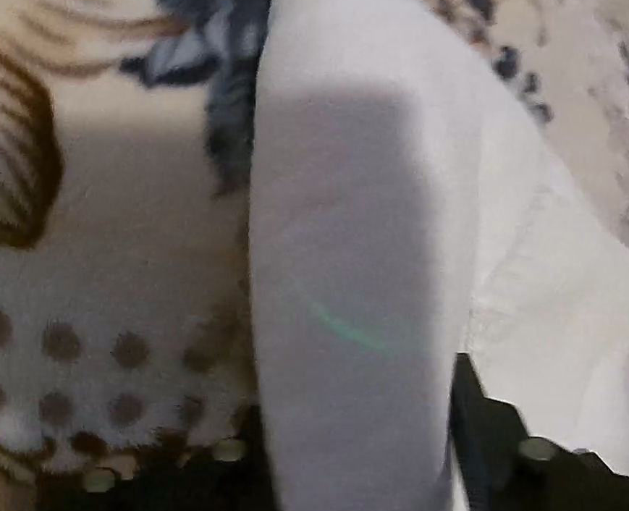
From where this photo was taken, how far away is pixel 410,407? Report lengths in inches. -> around 3.5 inches
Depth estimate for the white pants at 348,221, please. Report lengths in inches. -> around 4.0 inches
